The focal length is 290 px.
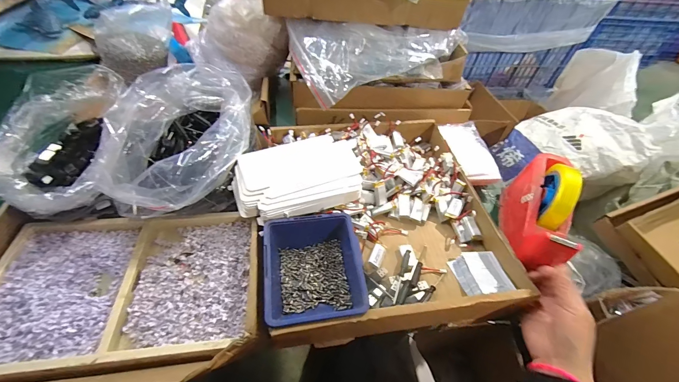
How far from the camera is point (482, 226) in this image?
468 millimetres

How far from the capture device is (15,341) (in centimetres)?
32.1

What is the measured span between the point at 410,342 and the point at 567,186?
518 mm

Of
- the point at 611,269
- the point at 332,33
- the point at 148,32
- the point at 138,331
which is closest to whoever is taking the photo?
the point at 138,331

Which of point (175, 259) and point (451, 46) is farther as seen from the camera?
point (451, 46)

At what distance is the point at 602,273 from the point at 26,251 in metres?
1.347

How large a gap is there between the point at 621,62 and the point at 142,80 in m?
1.848

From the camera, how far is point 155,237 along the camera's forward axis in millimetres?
432

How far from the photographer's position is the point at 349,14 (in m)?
0.557

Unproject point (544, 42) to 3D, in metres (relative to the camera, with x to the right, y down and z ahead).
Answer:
(0.923, -0.668, 1.300)

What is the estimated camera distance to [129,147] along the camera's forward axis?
15.99 inches

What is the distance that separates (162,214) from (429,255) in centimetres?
40.2

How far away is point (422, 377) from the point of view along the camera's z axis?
26.37 inches

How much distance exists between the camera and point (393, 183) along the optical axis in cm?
50.3

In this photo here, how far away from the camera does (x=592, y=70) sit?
1417 millimetres

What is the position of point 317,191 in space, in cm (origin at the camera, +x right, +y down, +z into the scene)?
(-3.3, 0.1, 42.9)

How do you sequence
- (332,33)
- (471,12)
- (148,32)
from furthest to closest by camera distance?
1. (471,12)
2. (148,32)
3. (332,33)

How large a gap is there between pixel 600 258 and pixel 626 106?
0.826 metres

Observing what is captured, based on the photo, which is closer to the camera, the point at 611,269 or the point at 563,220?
the point at 563,220

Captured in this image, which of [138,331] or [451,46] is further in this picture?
[451,46]

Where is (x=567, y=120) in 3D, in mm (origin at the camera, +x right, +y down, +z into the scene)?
(846, -262, 1071)

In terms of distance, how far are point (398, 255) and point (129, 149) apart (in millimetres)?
420

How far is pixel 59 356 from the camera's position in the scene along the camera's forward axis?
325 millimetres
